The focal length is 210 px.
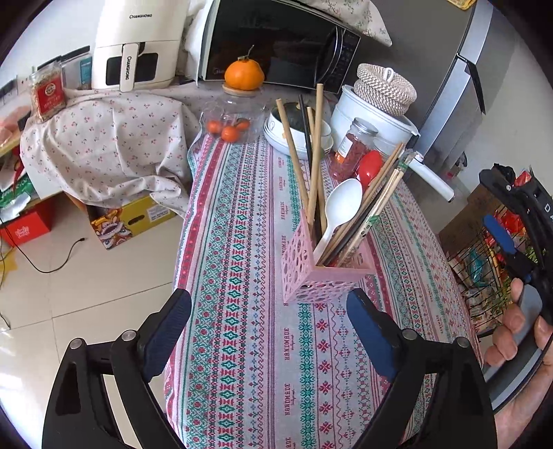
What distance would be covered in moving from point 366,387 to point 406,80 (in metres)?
0.671

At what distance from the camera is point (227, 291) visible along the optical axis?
10.11 inches

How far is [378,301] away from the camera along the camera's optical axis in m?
0.297

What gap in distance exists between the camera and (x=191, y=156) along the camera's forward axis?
51.0 centimetres

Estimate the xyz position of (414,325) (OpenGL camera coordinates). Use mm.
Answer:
(250, -161, -279)

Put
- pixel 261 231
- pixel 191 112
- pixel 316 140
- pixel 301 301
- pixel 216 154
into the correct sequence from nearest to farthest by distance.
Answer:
pixel 316 140
pixel 301 301
pixel 261 231
pixel 216 154
pixel 191 112

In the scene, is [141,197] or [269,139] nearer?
[269,139]

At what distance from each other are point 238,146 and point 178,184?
0.221 meters

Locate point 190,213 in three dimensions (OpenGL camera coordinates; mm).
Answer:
(-127, 31, -322)

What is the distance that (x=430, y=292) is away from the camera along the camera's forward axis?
0.333 metres

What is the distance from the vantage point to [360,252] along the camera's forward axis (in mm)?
225

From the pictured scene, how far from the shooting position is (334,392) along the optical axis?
0.656ft

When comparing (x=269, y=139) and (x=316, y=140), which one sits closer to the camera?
(x=316, y=140)

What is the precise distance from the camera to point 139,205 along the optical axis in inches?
20.61

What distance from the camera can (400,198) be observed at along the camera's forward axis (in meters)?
0.513

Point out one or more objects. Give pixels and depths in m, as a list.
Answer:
- white spoon [340,207]: 0.219 m
- patterned desk [242,242]: 0.306 m

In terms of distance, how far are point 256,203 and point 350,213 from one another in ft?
0.589

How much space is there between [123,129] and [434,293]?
30.58 inches
